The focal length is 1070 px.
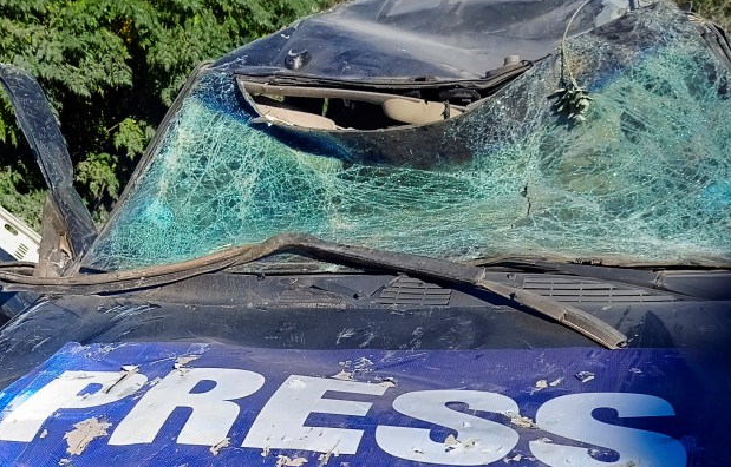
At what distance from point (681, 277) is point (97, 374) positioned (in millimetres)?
1378

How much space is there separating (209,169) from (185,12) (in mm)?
5455

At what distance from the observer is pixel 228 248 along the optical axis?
2.90 m

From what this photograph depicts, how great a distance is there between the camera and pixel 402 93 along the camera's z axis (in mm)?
3062

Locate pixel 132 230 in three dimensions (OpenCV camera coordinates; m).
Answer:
(-0.67, -0.01, 3.10)

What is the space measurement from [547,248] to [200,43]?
236 inches

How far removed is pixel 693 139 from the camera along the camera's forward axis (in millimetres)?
2861

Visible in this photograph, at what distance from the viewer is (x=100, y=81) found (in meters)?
8.17

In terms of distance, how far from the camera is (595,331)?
2333 mm

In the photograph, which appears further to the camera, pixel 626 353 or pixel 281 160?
pixel 281 160

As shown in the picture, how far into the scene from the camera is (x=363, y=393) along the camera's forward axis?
2.18 m

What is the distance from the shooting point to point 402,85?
3.05 metres

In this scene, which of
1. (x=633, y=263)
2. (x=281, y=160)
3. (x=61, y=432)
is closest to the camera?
(x=61, y=432)

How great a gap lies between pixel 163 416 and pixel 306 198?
980mm

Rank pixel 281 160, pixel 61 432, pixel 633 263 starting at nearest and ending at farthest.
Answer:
pixel 61 432
pixel 633 263
pixel 281 160

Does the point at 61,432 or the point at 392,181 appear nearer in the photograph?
the point at 61,432

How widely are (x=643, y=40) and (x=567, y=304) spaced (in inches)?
40.2

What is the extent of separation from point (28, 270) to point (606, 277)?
1619 mm

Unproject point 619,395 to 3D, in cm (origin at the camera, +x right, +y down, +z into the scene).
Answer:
(49, 32, 208)

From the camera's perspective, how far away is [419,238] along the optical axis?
2.76 meters

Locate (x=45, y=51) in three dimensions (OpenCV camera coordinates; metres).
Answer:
(-2.24, -1.28, 7.55)

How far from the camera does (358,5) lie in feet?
12.7
